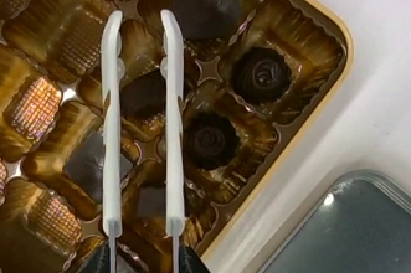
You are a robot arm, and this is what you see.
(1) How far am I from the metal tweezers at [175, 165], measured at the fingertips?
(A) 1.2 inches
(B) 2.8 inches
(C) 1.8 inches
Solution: (A)
